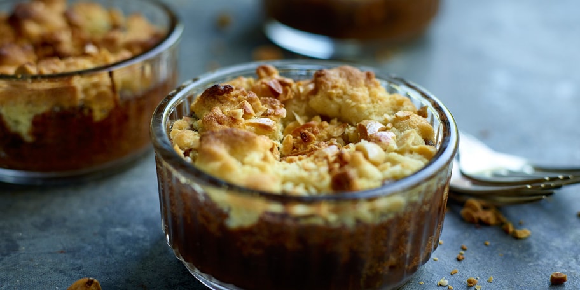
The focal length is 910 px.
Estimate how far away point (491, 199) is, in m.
0.310
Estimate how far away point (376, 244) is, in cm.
24.9
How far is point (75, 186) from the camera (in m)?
0.322
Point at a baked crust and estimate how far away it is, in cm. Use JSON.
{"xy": [306, 131], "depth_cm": 28.0}
